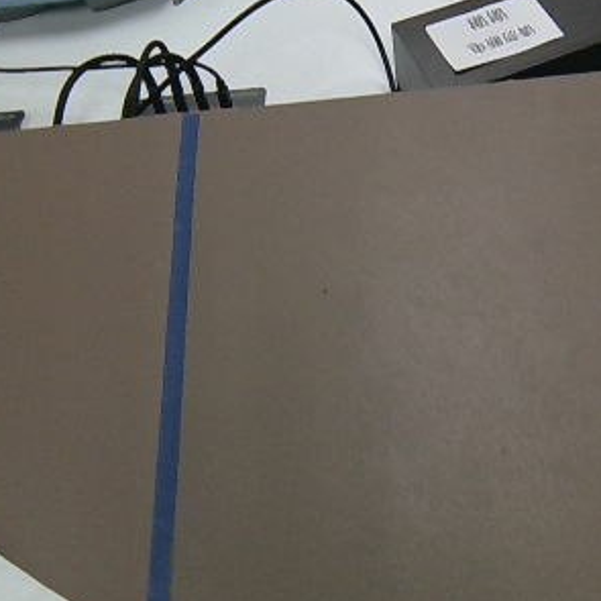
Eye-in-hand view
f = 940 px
the small label located at x=500, y=29 depth (m) = 0.631
the small label located at x=500, y=29 longest dimension (m) = 0.079
